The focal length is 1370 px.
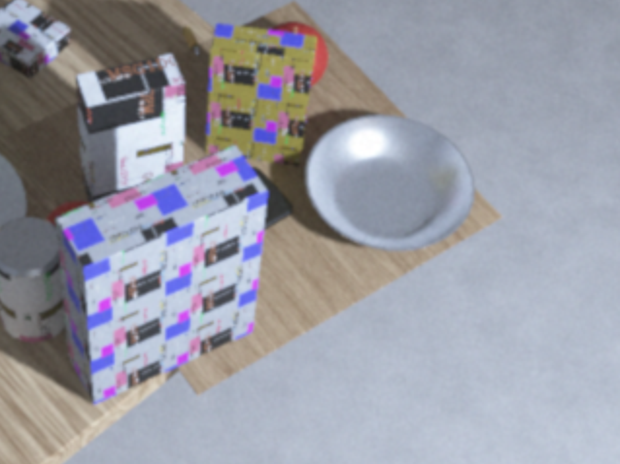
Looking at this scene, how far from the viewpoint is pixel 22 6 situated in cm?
151.9

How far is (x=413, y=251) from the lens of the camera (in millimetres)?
1405

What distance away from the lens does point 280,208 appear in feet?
4.627

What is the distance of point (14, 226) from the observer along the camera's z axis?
1.234m

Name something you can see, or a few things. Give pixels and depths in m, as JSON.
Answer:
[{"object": "box", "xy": [22, 37], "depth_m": 1.492}]

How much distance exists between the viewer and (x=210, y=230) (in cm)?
114.5

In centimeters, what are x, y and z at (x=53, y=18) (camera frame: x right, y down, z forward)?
(-28.7, -23.9, 151.2)

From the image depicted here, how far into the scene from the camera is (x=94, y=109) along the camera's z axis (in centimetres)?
125.9

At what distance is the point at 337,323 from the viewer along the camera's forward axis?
206.1 cm

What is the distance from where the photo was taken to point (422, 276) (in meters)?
2.122

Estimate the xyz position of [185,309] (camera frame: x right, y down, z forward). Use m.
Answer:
(-0.111, 0.069, 1.227)

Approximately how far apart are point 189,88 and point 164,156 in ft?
0.552
